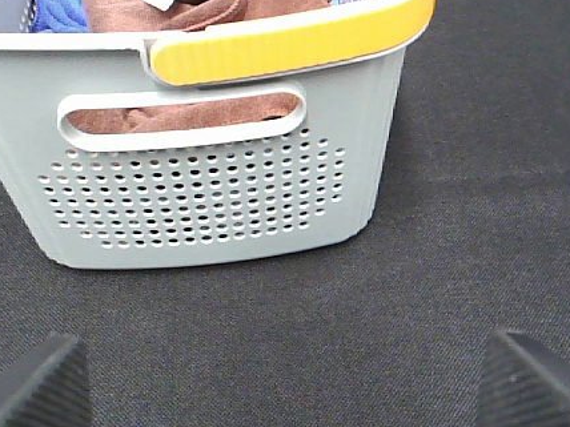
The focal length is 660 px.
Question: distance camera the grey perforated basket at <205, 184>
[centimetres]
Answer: 36.2

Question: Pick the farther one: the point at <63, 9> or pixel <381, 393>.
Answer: point at <63, 9>

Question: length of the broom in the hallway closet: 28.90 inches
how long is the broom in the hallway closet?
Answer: 28.90 inches

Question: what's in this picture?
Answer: a light grey plastic basket with a yellow handle sits on a dark fabric surface, holding some brown and blue cloth.

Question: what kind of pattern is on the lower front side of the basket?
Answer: it has rows of small round holes.

